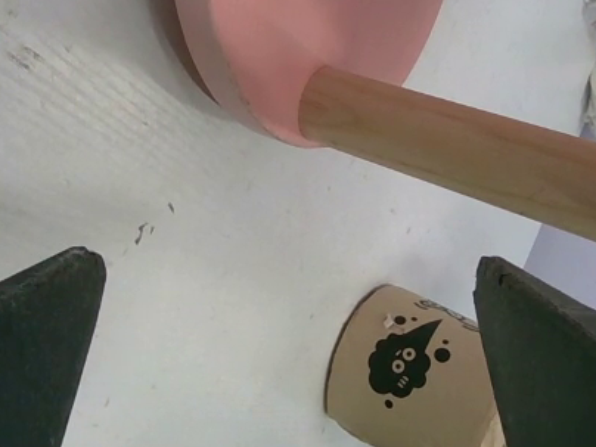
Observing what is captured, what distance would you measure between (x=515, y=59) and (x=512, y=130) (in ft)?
1.223

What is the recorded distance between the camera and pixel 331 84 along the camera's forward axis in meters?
0.239

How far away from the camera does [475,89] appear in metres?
0.487

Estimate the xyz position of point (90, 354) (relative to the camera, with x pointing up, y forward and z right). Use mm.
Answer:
(-49, 242, -78)

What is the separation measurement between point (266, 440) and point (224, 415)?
6.4cm

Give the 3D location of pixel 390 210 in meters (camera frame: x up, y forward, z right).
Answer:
(0.009, 0.430, 0.062)

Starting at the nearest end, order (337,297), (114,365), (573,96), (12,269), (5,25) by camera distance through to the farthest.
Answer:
(5,25) < (12,269) < (114,365) < (337,297) < (573,96)

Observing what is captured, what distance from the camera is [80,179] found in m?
0.208

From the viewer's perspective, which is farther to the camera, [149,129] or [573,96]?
[573,96]

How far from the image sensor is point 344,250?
15.48 inches

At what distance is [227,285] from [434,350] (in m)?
0.175

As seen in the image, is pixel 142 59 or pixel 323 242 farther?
pixel 323 242

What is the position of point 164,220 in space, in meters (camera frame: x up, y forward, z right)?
(0.001, 0.250, -0.052)

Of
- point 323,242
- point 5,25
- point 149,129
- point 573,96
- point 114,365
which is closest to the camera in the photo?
point 5,25

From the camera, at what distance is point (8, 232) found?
19.3cm

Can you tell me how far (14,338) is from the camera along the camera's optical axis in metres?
0.107

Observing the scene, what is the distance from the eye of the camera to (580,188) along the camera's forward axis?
0.622 ft

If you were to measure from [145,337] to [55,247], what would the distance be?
6.9 cm

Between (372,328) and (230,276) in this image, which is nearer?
(230,276)

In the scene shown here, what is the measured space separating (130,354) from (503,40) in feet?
1.270

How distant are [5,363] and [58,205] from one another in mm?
108

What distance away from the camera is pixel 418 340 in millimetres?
422

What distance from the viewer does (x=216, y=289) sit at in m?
0.294
